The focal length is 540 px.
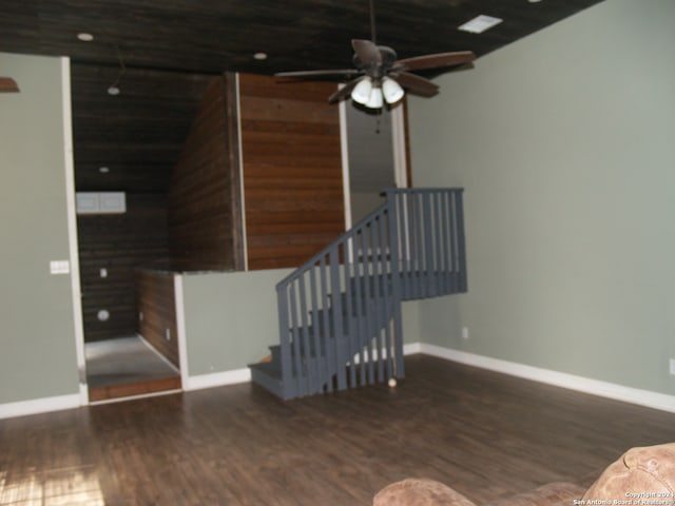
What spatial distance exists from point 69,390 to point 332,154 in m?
3.67

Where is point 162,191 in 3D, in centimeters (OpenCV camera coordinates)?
(-296, -105, 921)

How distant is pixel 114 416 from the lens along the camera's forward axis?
4.71 m

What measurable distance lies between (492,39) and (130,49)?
131 inches

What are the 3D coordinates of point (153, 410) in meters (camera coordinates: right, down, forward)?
(-1.64, 1.40, 4.84)

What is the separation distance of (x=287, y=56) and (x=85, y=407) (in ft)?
12.6

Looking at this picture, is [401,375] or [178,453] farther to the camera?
[401,375]

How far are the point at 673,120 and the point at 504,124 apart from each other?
1.69m

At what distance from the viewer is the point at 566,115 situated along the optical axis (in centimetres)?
472

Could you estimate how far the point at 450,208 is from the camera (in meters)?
5.88

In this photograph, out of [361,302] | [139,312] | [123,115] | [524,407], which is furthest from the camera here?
[139,312]

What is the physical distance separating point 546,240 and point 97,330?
707 centimetres

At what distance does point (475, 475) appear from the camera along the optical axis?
3.12 metres

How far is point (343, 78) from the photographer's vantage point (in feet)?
19.9

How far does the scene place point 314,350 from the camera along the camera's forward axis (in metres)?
5.11

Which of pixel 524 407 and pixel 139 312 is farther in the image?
pixel 139 312

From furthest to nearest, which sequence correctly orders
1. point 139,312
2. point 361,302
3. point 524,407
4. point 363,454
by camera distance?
point 139,312 > point 361,302 > point 524,407 > point 363,454

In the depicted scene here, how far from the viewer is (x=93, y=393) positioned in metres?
5.15

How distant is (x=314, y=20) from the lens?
4.42 m

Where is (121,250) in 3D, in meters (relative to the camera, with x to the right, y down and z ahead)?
(-3.58, -0.04, 9.02)

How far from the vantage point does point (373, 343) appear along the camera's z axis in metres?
6.44

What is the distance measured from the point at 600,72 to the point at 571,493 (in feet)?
12.8

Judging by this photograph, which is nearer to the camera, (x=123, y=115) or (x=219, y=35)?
(x=219, y=35)
